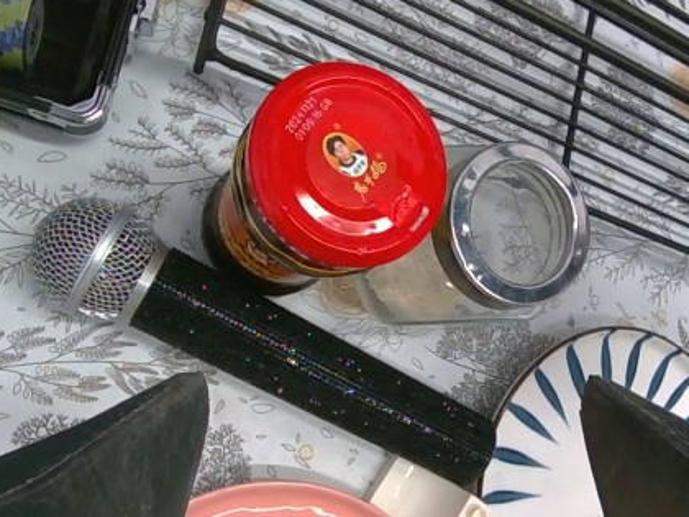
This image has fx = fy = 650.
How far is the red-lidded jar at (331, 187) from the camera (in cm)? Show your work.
Physical span: about 6.5 cm
Endpoints: (240, 139), (426, 237)
Span in pixels = sqrt((426 - 240)^2 + (237 - 139)^2) = 210 px
Depth = focal length * physical span / span in pixels = 650 * 6.5 / 210 = 20.1 cm
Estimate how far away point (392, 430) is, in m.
0.310
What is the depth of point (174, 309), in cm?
26.7
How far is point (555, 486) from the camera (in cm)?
37.7
